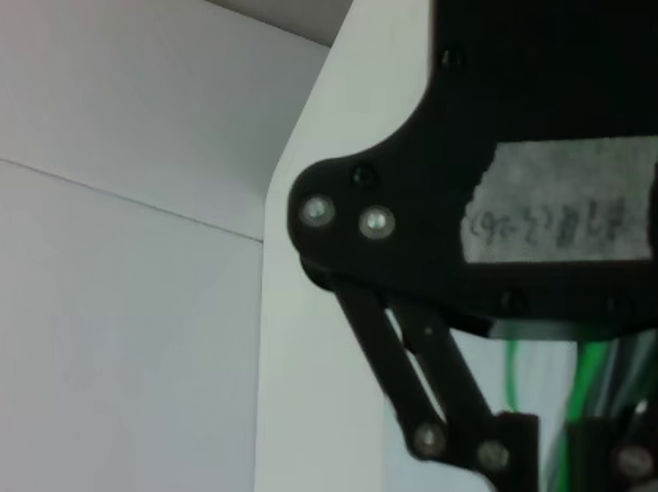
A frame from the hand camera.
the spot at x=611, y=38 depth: 15.2 centimetres.
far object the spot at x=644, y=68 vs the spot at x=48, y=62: The spot at x=48, y=62.
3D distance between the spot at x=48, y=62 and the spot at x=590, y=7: 75.4 centimetres.
